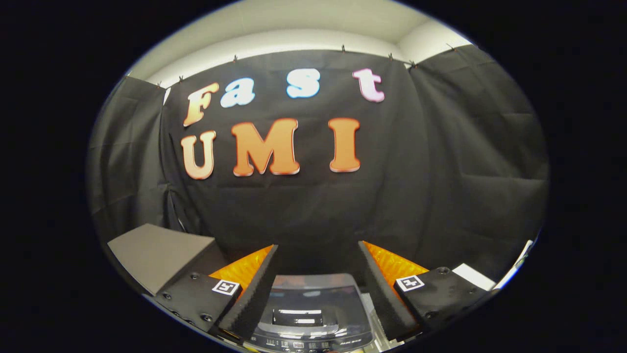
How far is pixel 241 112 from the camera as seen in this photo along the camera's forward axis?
2.581 ft

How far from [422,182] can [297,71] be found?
3.801 feet

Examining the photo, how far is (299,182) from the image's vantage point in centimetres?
87.5

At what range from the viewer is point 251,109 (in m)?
0.793

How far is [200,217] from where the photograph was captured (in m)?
0.875

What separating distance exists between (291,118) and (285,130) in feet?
0.272

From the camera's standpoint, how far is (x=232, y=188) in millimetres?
844

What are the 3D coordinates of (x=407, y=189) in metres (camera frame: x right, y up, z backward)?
(0.556, -0.075, -0.869)

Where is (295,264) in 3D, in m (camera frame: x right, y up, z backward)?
(-0.155, -0.677, -0.937)

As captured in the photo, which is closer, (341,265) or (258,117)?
(258,117)

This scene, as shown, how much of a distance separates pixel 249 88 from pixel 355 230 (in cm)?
124.2

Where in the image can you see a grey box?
(156,252)

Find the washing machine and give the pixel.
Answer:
(313, 314)

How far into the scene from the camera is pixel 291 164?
855 millimetres

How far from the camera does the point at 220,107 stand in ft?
2.488

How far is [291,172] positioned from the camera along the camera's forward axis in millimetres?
860

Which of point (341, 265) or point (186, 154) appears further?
point (341, 265)

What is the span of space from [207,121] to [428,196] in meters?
1.533
